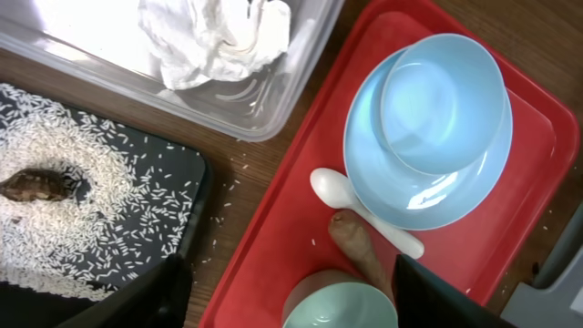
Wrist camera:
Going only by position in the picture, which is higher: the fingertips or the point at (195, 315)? the fingertips
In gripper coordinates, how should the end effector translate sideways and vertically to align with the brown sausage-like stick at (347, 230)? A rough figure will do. 5 cm right and 11 cm down
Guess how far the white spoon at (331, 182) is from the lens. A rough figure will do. 29 cm
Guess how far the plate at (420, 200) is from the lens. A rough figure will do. 32 cm
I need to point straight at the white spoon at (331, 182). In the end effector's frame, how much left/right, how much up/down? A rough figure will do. 4 cm right and 7 cm down
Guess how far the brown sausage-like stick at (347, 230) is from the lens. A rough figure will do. 28 cm
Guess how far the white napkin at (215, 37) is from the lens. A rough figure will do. 23 cm
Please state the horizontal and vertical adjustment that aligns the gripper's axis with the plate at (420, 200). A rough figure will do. 14 cm right and 10 cm down
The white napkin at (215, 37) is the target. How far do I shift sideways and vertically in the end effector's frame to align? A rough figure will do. 6 cm left and 6 cm up
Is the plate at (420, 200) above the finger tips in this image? yes
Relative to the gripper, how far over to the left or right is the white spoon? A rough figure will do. 4 cm right
